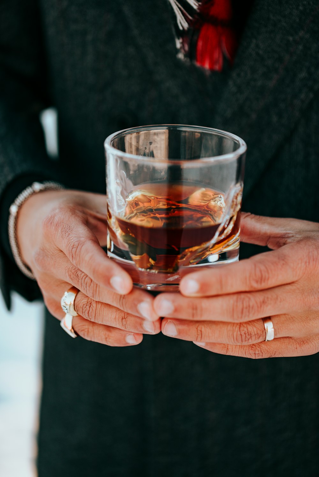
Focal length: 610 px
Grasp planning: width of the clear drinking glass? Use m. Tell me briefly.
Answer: The real width of the clear drinking glass is roughly 0.085 m.
